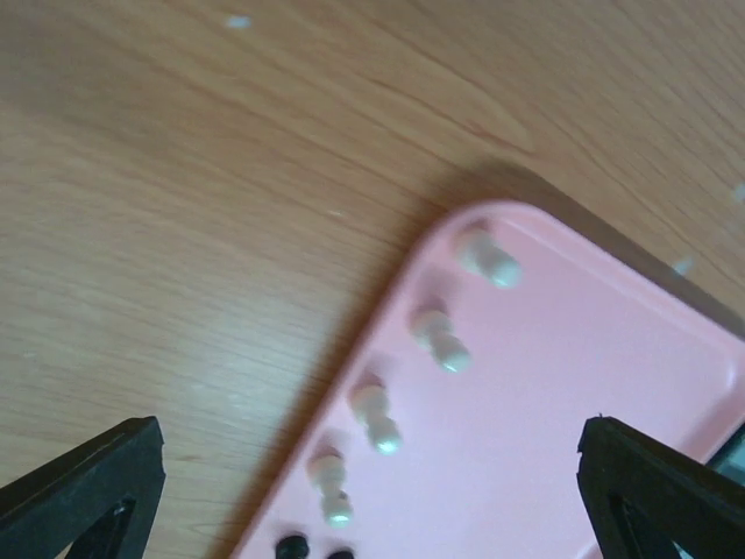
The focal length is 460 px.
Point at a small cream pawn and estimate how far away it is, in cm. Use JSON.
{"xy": [370, 404], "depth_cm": 17.6}
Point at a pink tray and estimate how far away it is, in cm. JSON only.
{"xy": [586, 340], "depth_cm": 20.5}
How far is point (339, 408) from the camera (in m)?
0.184
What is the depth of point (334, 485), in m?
0.183
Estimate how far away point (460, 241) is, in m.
0.163
